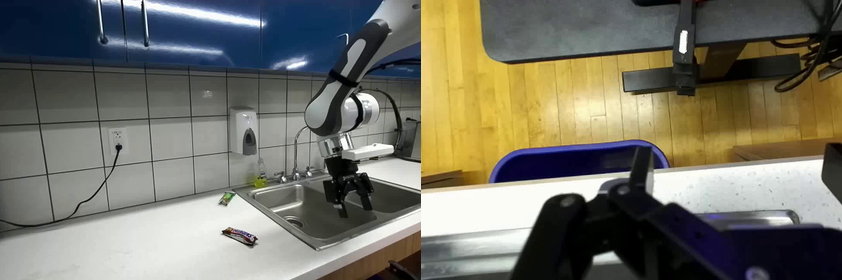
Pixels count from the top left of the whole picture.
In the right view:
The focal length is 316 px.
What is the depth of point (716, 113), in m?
1.15
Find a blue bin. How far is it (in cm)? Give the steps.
Position in the image: (571, 148)
Edge pixels: (494, 167), (663, 152)
Size in the image = sqrt((663 - 494)**2 + (167 - 152)**2) = 170 px
Real size ~ 35.8 cm
Distance from the camera = focal length * real size / size in the image = 316 * 35.8 / 170 = 66.5 cm
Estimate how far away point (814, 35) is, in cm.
30.7
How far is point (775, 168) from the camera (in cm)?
29.1
